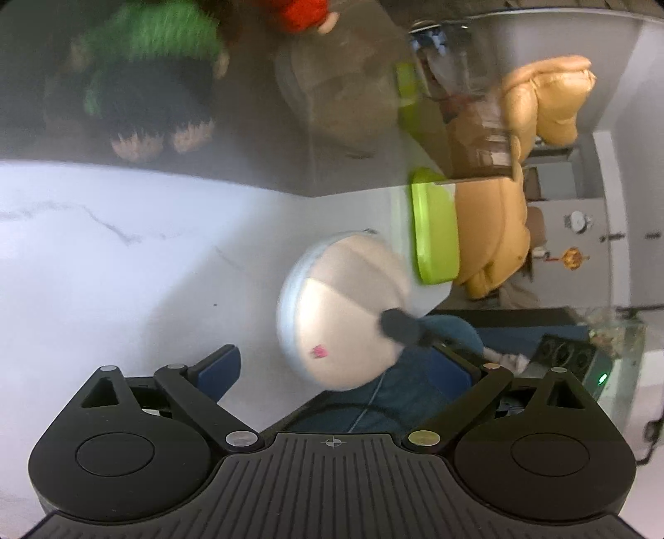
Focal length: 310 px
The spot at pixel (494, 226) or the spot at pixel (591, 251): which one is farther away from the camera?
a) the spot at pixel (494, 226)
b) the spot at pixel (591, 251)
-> b)
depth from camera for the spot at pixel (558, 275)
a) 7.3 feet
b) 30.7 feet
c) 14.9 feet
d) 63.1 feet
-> c)
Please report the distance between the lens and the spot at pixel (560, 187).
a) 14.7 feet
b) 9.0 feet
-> a)
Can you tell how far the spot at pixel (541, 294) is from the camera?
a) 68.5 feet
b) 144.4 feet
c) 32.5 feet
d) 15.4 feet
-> d)
